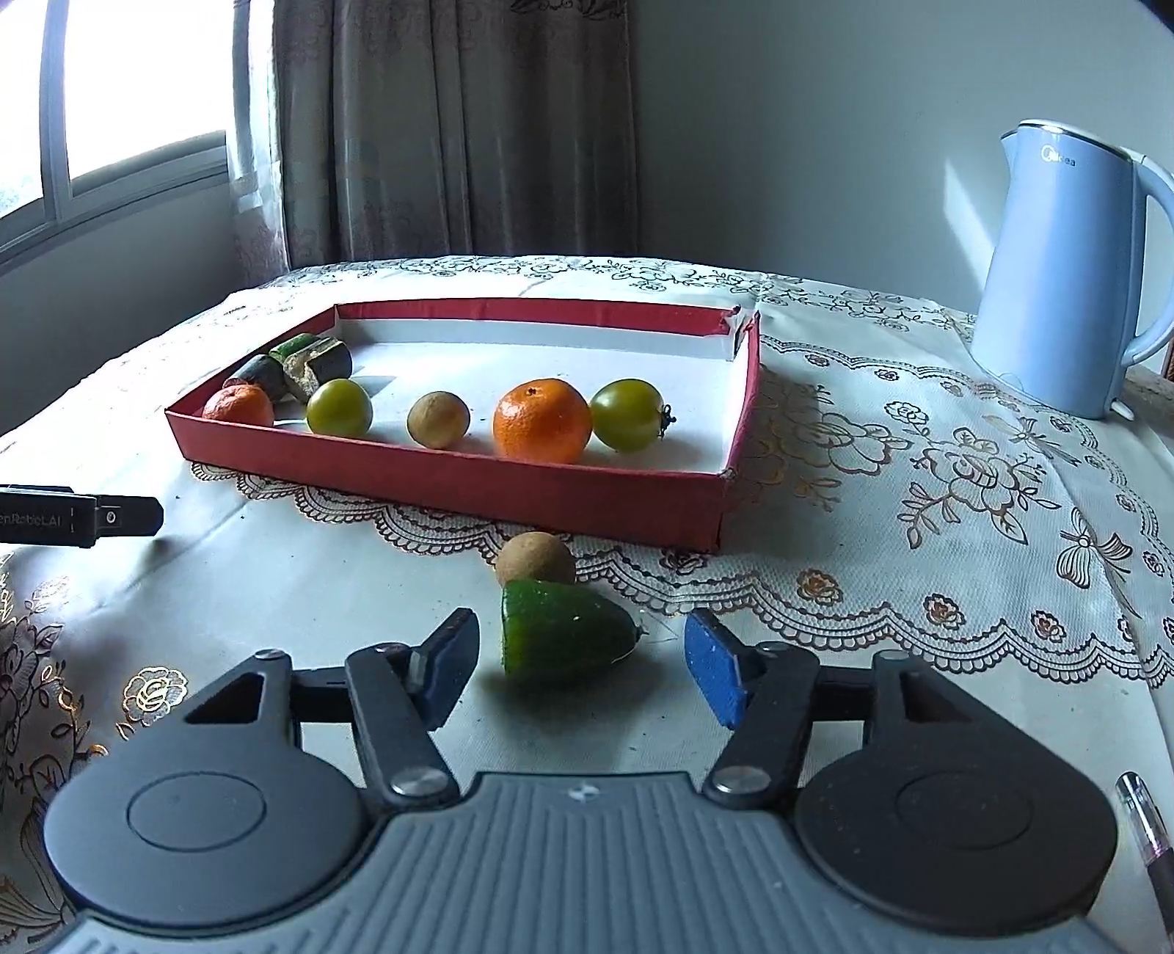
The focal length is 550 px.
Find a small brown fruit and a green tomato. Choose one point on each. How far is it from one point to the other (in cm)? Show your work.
Small brown fruit: pixel (439, 419), depth ≈ 25.1 cm
Green tomato: pixel (628, 413), depth ≈ 24.0 cm
Gap in the image plane ≈ 8.7 cm
Depth gap = 25.1 − 24.0 = 1.1 cm
Distance = √(gap in the image plane² + depth gap²) = √(8.7² + 1.1²) = 8.8 cm
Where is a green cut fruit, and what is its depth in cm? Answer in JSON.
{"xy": [566, 632], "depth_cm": 14.6}
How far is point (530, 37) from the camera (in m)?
0.892
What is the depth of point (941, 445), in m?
0.263
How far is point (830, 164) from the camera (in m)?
0.856
